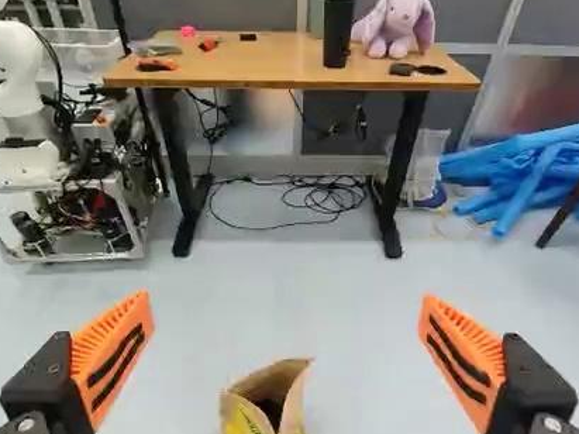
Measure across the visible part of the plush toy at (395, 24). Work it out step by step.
Real size: about 22.6 cm
Edges: (375, 5), (425, 52)
Size in pixels = sqrt((425 - 375)^2 + (52 - 5)^2) = 69 px
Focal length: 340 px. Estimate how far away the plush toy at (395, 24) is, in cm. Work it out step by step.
Distance from the camera = focal length * real size / size in pixels = 340 * 22.6 / 69 = 111.4 cm
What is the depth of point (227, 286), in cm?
126.1
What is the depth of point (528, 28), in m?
1.340
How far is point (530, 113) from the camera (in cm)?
157.5
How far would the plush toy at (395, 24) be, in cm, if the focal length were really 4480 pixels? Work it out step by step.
Distance from the camera = focal length * real size / size in pixels = 4480 * 22.6 / 69 = 1467.4 cm
